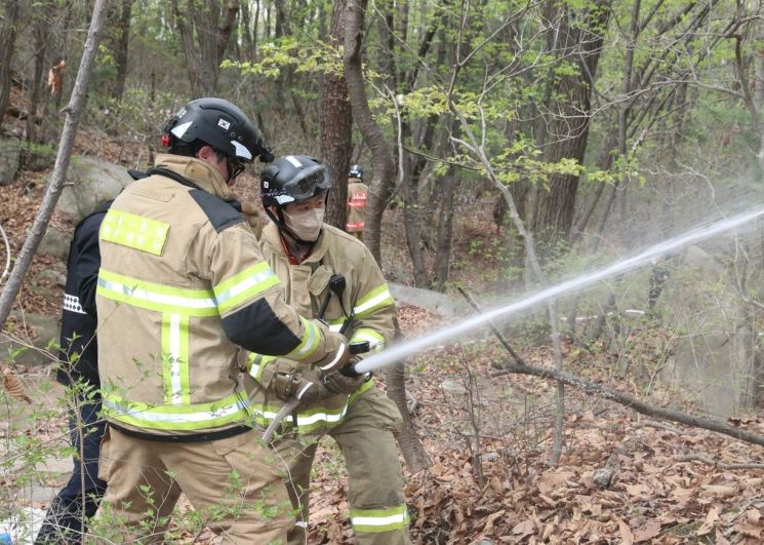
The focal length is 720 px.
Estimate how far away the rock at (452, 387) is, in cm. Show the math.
Edges: (440, 383), (466, 391)
Real size ≈ 27.9 cm
Apparent size = √((466 - 440)² + (391 - 383)²) = 27 px
Distance from the camera = focal length × real size / apparent size = 720 × 27.9 / 27 = 744.0 cm
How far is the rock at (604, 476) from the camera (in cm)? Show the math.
Edges: (592, 477), (614, 477)
Real size ≈ 13.7 cm
Apparent size = 614 - 592 = 22 px
Distance from the camera = focal length × real size / apparent size = 720 × 13.7 / 22 = 448.4 cm
